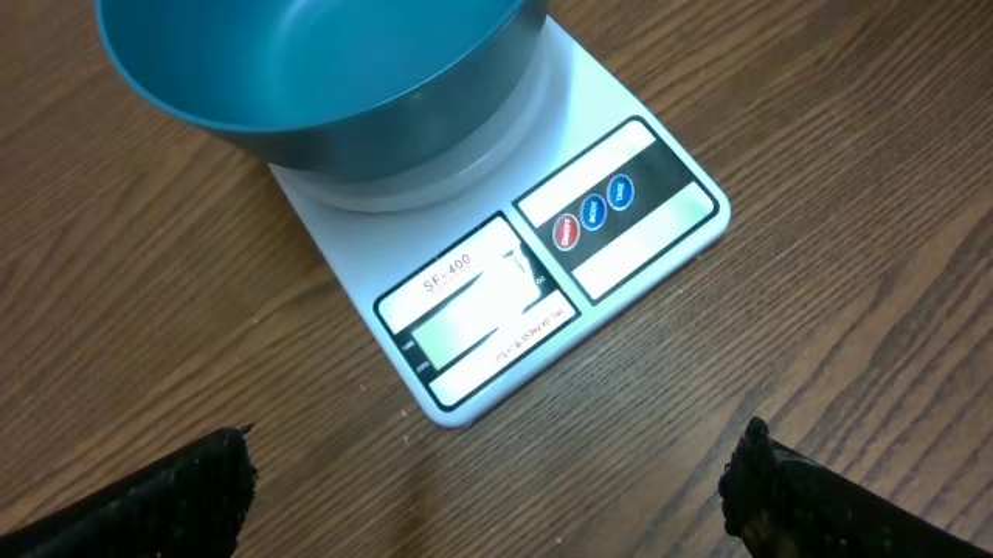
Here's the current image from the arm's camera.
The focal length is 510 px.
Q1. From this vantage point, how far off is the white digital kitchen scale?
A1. The white digital kitchen scale sits 21.0 cm from the camera.

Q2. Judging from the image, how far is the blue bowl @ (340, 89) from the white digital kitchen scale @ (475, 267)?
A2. The blue bowl @ (340, 89) and the white digital kitchen scale @ (475, 267) are 10.3 cm apart.

